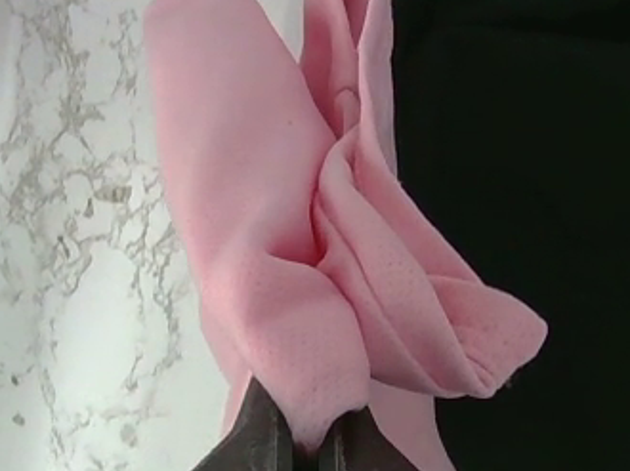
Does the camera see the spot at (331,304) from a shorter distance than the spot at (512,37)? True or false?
True

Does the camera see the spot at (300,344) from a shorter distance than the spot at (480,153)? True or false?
True

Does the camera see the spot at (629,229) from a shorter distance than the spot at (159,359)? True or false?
True

